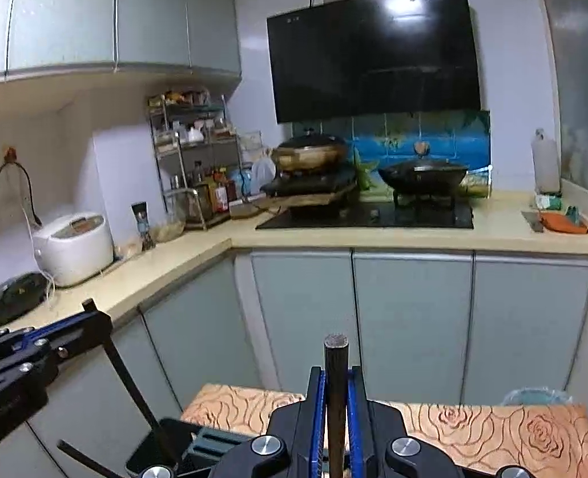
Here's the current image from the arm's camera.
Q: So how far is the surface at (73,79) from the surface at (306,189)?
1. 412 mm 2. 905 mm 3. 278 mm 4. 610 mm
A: 2
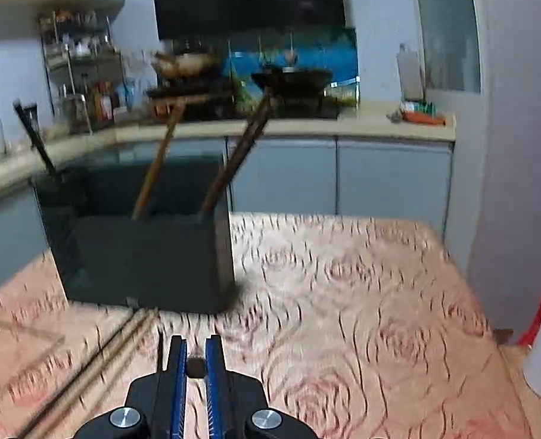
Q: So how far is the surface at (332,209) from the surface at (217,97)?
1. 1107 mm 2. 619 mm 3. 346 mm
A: 2
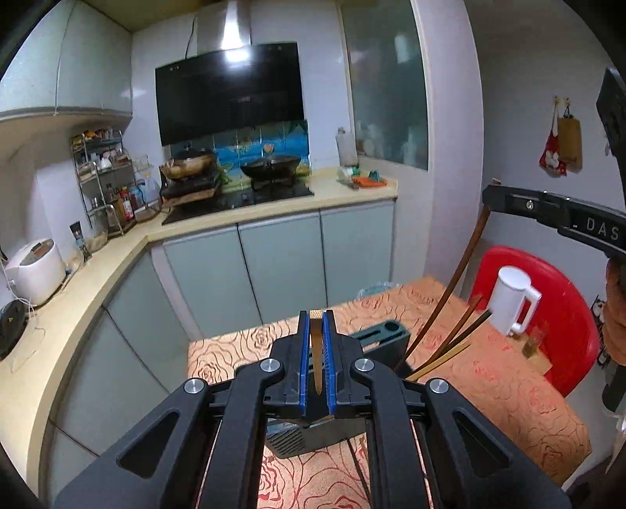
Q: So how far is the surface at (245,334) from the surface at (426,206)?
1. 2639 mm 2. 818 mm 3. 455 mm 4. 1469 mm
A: 2
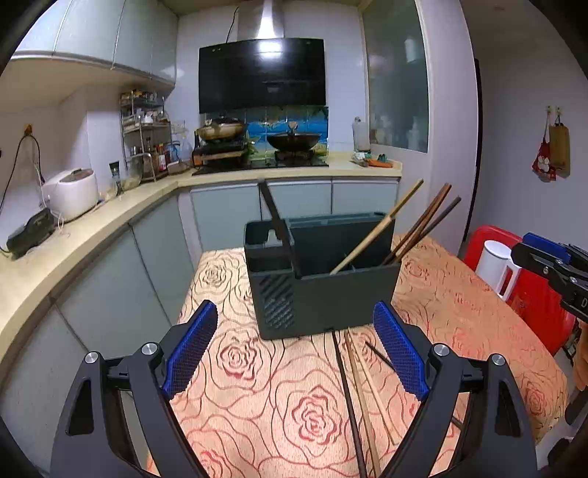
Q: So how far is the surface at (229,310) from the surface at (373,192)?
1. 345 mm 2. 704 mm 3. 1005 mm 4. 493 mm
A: 3
